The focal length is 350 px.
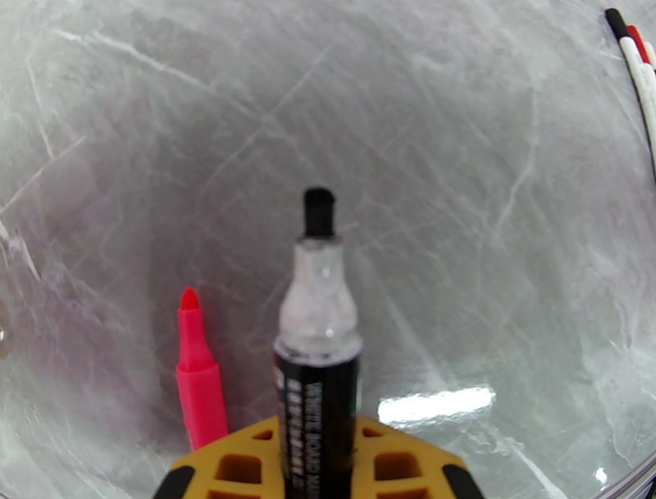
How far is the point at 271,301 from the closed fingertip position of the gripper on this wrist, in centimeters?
4.5

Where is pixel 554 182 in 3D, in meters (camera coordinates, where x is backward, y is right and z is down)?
(-0.120, 0.102, -0.033)

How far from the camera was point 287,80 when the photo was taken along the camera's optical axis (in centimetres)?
11.4

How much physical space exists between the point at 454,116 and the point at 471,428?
12.5cm

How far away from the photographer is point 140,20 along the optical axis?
0.11 metres

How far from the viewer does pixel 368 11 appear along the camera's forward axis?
0.12 metres

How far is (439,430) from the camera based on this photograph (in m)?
0.12

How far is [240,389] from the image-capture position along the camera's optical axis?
0.11 metres

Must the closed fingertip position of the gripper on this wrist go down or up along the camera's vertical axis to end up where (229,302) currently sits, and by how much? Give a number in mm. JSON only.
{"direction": "up", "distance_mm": 34}

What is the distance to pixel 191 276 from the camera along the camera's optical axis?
0.11 meters

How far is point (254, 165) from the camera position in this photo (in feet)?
0.37

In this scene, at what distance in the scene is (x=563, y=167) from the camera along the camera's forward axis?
0.394 feet

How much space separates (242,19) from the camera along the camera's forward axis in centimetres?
11.3

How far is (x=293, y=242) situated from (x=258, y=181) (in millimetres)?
24

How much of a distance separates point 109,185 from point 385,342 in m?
0.12

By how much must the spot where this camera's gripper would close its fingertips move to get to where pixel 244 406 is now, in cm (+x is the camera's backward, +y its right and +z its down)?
(-2.3, -2.9, 0.4)

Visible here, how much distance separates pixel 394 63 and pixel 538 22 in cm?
10.6

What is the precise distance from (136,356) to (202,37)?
0.422ft

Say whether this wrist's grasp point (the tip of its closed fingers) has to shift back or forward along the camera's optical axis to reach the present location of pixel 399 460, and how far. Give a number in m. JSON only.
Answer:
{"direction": "back", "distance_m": 0.020}

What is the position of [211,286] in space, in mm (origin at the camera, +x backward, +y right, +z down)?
(-113, -37, 9)

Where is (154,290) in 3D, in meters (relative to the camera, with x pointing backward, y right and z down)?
(-0.112, -0.059, 0.011)

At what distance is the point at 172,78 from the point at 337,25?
6.9cm
